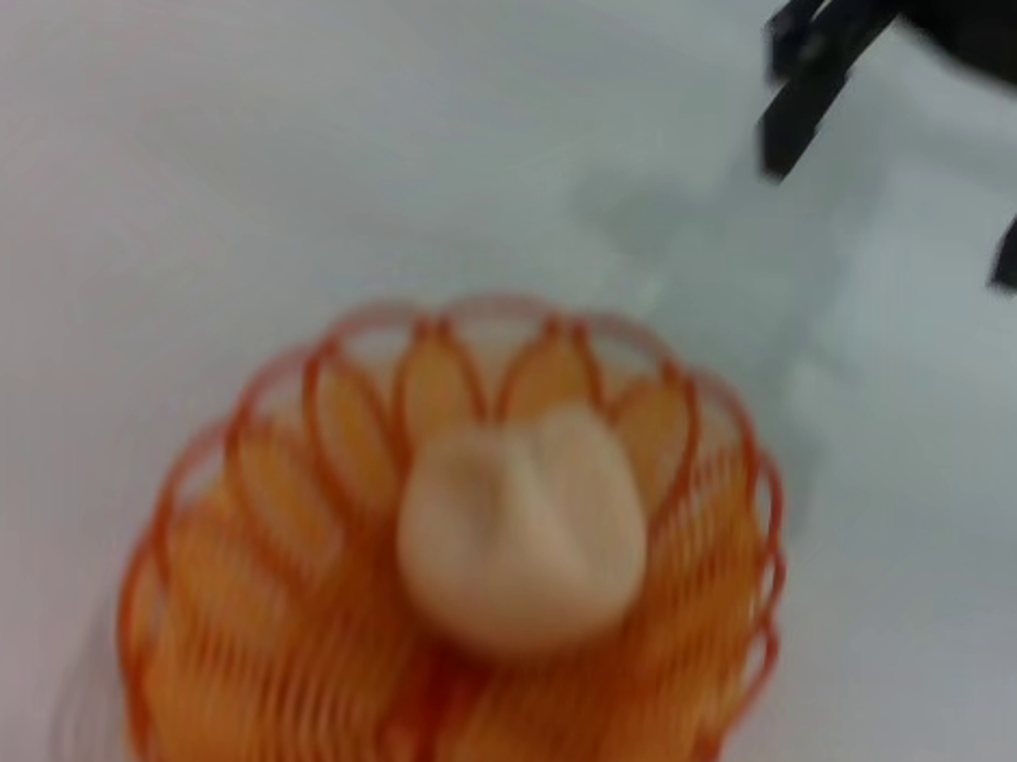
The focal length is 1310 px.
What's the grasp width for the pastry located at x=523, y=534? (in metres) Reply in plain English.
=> From the image, the width of the pastry located at x=523, y=534 is estimated at 0.056 m.
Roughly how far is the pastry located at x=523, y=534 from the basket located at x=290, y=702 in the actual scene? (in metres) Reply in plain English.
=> Taking depth into account, the pastry located at x=523, y=534 and the basket located at x=290, y=702 are 0.060 m apart.
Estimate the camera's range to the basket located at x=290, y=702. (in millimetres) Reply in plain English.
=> From the viewpoint of this photo, the basket located at x=290, y=702 is 277 mm away.
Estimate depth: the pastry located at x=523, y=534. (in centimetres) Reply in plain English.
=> Relative to the camera, the pastry located at x=523, y=534 sits at a depth of 28.0 cm.
